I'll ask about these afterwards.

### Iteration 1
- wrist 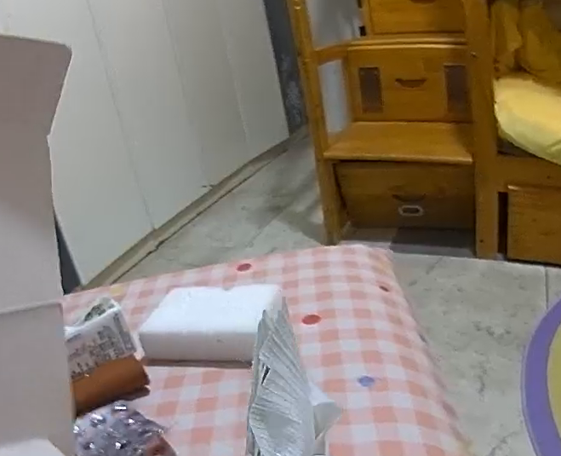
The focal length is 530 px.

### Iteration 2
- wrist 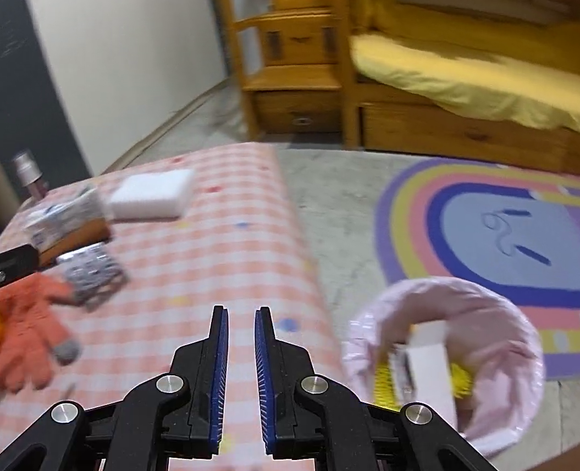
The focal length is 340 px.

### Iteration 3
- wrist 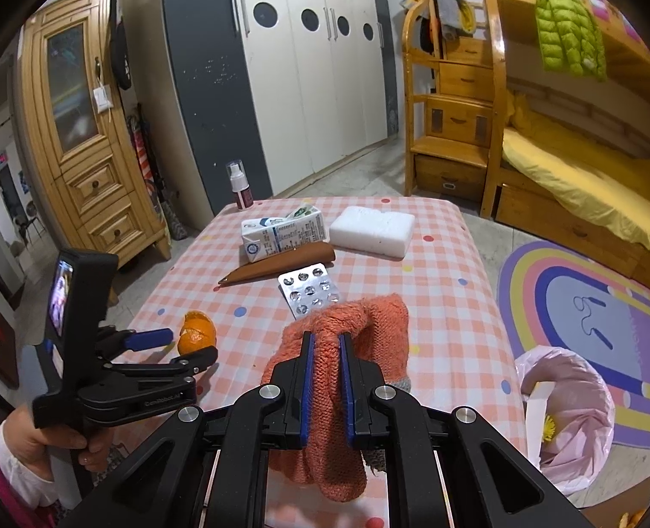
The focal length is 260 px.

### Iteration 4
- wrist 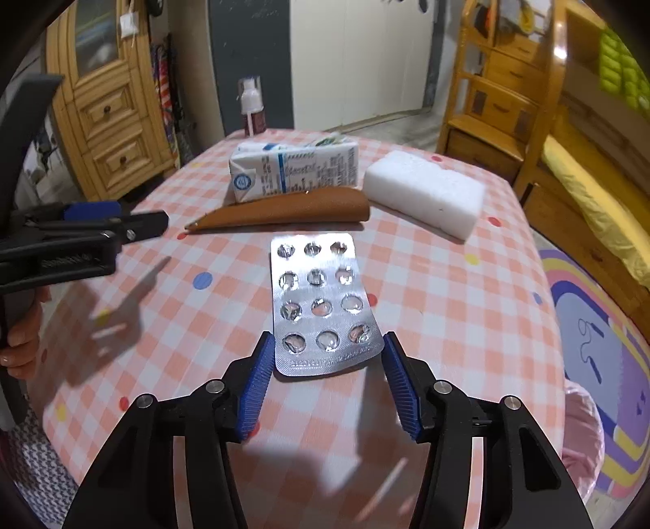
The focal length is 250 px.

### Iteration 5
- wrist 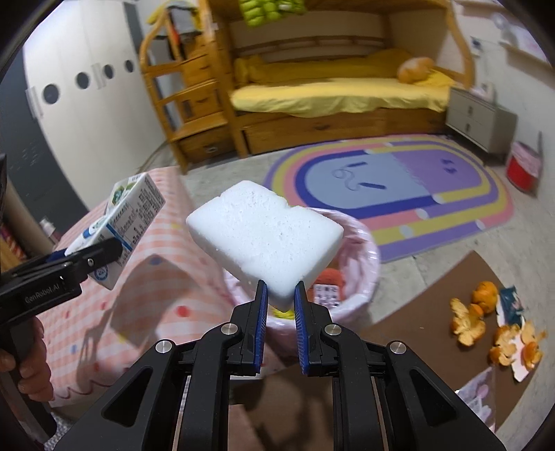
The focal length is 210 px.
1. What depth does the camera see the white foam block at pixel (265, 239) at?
Somewhere near 0.13 metres.
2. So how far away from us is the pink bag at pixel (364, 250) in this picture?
Somewhere near 0.36 metres.
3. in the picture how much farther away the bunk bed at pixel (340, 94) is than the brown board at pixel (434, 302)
The gap is 0.77 metres.
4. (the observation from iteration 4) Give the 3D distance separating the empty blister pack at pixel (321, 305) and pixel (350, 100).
The distance is about 1.54 metres.
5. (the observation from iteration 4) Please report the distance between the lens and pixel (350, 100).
About 1.24 metres.
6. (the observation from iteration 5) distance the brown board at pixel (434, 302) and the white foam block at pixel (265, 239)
roughly 0.27 metres
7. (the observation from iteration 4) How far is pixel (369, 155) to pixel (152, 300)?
About 0.27 metres apart.
